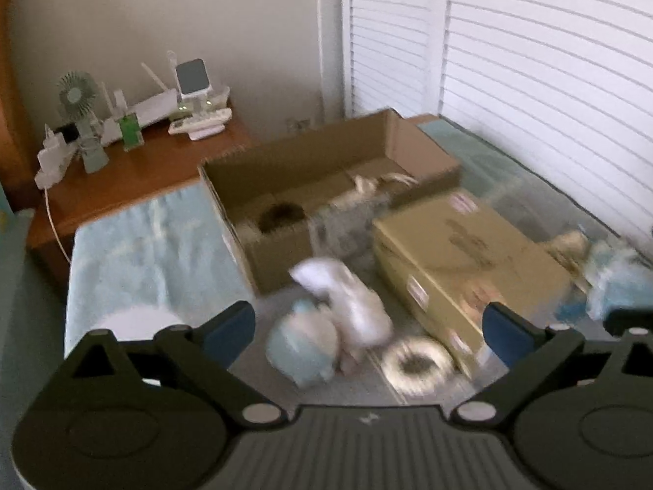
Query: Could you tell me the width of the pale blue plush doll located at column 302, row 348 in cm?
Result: 5.0
